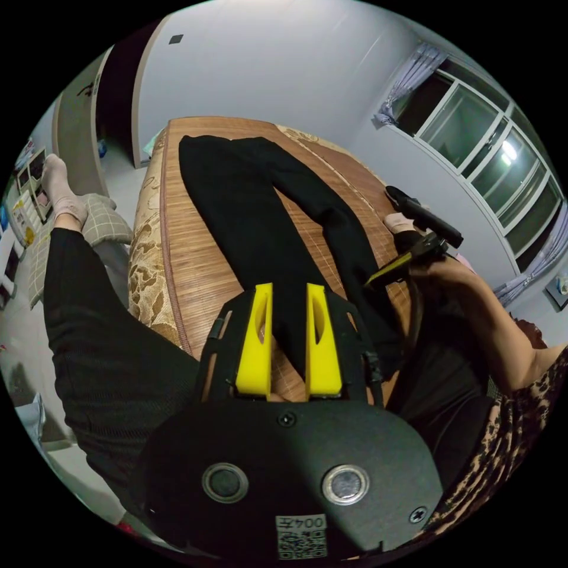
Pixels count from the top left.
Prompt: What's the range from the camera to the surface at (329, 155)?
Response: 0.950 m

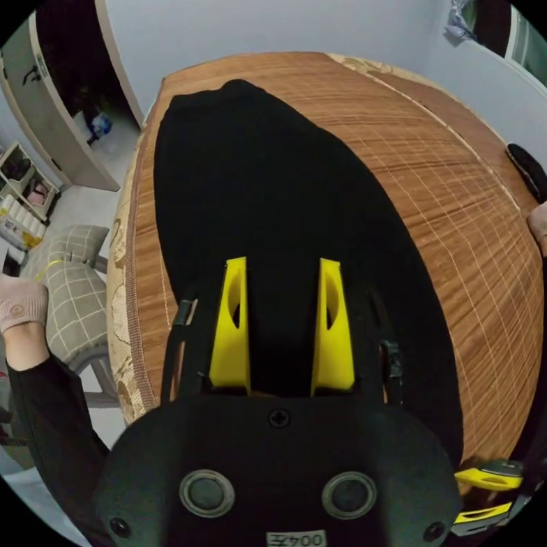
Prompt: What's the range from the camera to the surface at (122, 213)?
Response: 0.246 m

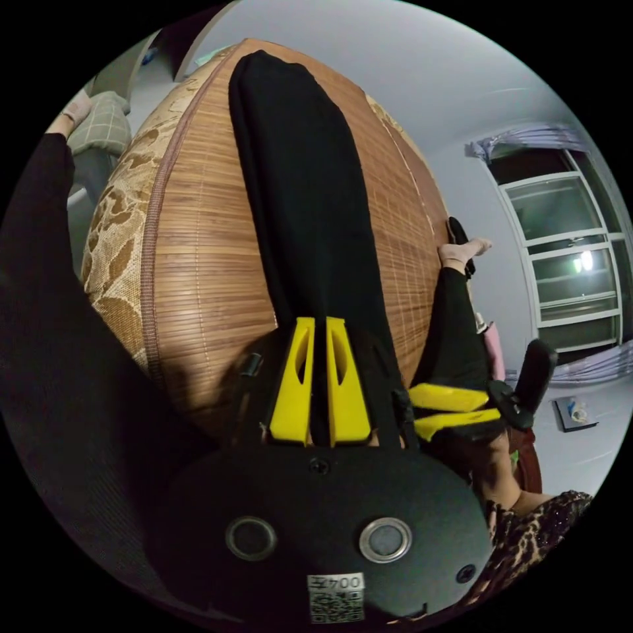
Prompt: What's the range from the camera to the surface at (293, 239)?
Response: 0.186 m

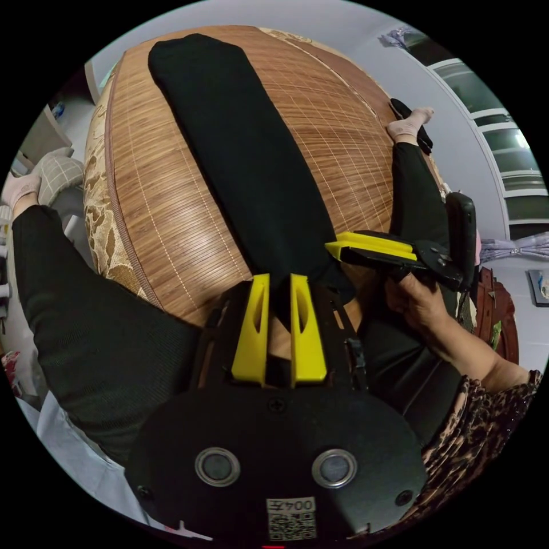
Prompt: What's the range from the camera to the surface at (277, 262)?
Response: 0.222 m

